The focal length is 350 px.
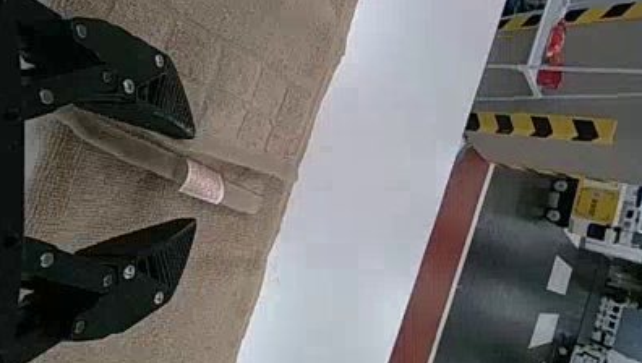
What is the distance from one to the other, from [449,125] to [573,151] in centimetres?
193.9

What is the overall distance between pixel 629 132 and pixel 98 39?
2.11m

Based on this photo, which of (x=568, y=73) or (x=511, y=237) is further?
(x=511, y=237)

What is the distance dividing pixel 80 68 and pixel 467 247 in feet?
10.38

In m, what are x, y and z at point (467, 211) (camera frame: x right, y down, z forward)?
(1.163, 0.237, 2.800)

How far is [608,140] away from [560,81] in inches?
14.62

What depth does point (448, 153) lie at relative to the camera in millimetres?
484

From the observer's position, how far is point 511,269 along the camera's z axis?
13.188 feet

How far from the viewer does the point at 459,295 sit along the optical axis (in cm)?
307.6

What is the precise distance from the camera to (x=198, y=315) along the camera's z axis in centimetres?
25.0

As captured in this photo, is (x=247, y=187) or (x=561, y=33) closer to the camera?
(x=247, y=187)

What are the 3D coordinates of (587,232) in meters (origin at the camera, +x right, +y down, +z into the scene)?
(3.193, 0.611, 4.212)

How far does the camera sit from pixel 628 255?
22.468 feet

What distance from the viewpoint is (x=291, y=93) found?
26.4cm

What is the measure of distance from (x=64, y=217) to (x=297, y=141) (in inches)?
6.22

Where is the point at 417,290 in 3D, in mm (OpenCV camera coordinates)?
(685, 778, 2514)

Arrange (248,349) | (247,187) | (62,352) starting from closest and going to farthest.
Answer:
(62,352) < (247,187) < (248,349)

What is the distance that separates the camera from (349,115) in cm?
34.0

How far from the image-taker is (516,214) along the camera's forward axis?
12.368 feet

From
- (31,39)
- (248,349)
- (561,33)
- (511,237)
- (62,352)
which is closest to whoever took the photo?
(31,39)

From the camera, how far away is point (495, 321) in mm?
3958

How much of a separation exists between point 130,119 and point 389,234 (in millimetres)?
332

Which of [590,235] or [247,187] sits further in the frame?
[590,235]
